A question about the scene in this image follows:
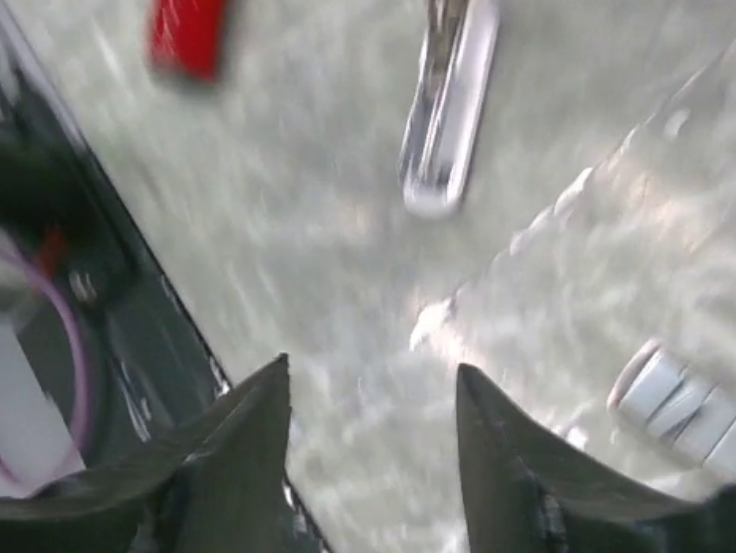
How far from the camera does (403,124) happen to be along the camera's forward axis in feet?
1.07

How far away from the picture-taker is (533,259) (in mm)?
284

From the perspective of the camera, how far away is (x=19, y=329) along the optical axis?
44.6 centimetres

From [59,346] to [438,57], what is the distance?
0.31 m

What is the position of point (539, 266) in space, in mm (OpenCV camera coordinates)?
(78, -5, 282)

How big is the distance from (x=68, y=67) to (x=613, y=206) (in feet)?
1.32

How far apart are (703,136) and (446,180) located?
11.3 centimetres

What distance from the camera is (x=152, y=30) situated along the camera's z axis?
14.64 inches

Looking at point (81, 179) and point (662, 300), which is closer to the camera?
point (662, 300)

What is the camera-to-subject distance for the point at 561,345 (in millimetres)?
272

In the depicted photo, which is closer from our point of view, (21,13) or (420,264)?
(420,264)

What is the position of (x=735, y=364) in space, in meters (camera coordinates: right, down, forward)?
(0.146, 0.035, 0.239)

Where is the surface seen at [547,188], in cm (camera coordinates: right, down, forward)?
(8.3, -4.0, 28.6)

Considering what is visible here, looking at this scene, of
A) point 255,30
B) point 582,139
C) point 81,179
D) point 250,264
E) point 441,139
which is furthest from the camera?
point 81,179

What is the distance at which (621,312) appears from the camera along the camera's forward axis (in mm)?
263

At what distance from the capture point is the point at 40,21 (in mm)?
495

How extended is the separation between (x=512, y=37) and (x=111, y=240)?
0.28 meters

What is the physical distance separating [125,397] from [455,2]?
0.968 ft

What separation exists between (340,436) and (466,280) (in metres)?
0.10

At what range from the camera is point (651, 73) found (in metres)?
0.27

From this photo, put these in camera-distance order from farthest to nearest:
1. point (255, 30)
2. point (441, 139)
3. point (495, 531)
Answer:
point (255, 30), point (441, 139), point (495, 531)

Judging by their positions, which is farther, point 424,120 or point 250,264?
point 250,264

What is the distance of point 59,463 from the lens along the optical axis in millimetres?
408
